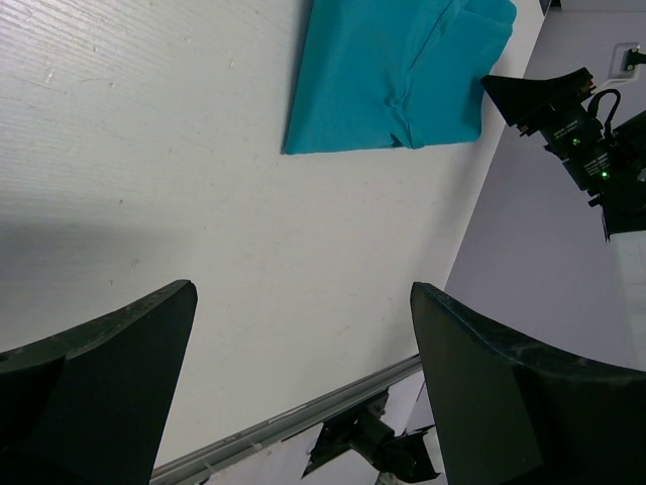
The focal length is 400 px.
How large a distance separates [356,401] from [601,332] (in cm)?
45.5

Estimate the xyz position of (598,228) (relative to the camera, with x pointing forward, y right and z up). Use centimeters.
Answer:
(69.8, 50.3, 3.1)

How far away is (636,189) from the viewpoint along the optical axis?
1.533ft

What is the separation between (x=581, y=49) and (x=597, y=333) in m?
0.516

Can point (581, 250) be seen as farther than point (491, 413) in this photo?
Yes

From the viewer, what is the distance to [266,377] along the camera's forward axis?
437 mm

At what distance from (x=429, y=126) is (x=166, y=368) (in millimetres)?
452

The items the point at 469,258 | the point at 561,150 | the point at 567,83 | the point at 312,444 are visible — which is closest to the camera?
the point at 567,83

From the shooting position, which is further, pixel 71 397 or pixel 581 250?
pixel 581 250

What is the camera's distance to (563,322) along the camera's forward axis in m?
0.729

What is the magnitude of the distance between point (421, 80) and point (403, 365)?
528 millimetres

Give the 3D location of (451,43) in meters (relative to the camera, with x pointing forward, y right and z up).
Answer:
(0.459, 0.159, 0.236)

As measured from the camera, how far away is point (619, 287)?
479 millimetres

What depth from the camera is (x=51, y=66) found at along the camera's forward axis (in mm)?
198

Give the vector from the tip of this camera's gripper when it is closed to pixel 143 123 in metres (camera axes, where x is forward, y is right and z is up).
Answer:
(0.093, -0.100, 0.092)

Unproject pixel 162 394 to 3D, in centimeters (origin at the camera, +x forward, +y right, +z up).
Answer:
(12.1, -4.7, -4.6)

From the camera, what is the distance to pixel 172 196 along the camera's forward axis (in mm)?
274

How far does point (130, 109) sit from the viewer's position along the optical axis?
0.233 meters

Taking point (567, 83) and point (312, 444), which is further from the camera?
point (312, 444)

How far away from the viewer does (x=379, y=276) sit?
555mm

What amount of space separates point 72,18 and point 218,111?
99 mm

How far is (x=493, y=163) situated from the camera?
0.805 meters

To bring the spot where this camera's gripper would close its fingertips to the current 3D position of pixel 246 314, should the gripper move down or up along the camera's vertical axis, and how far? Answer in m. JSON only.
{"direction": "down", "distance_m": 0.048}

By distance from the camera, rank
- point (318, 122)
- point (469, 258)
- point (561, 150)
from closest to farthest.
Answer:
point (318, 122)
point (561, 150)
point (469, 258)

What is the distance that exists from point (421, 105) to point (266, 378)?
0.359m

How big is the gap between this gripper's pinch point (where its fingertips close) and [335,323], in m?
0.369

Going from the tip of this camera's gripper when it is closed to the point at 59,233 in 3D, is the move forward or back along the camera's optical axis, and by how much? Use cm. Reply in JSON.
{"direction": "forward", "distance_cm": 7.8}
